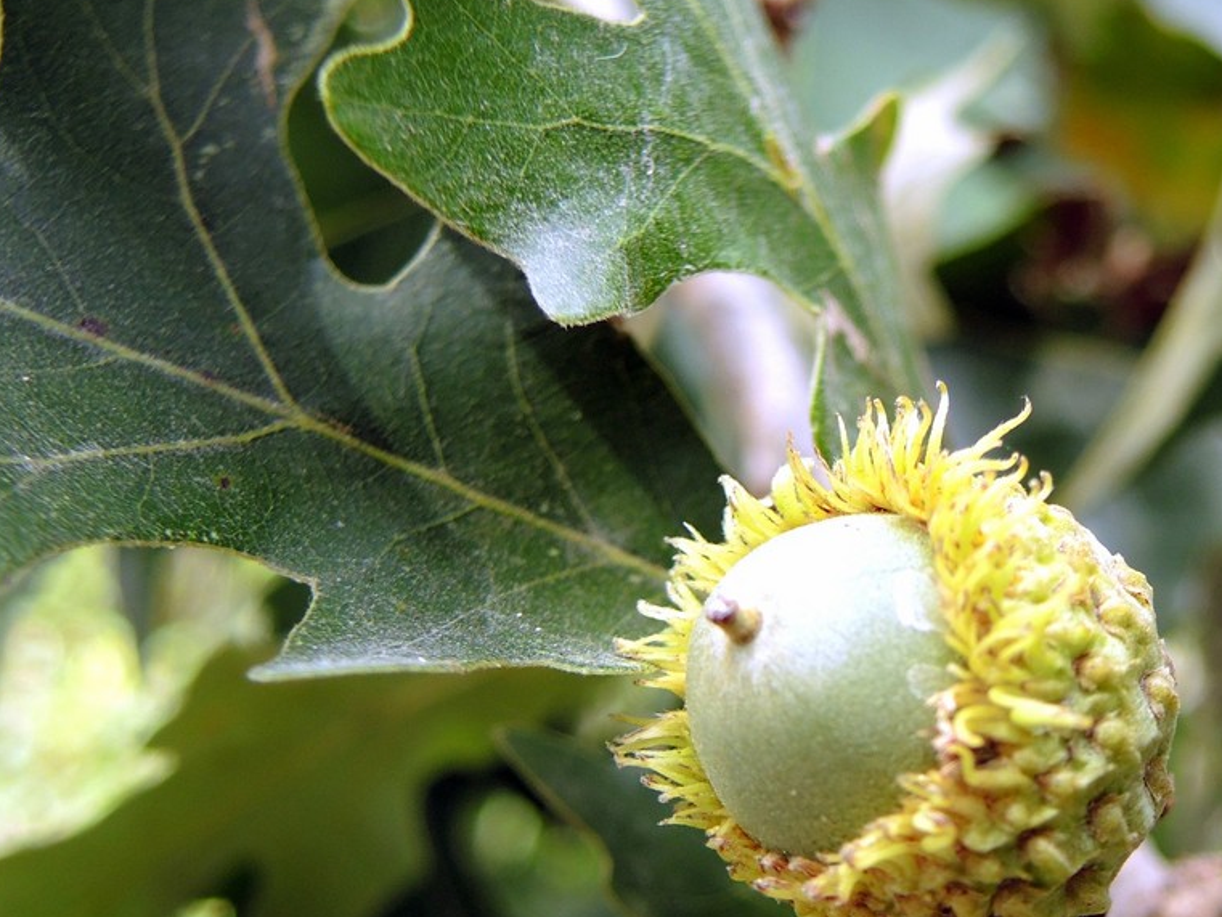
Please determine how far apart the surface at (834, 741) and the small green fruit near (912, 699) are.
0.004m

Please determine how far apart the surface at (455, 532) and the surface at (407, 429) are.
0.006m

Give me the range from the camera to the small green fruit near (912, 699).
0.107m

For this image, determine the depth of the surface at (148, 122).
0.119m

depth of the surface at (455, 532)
0.119m

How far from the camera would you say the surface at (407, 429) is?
0.120m

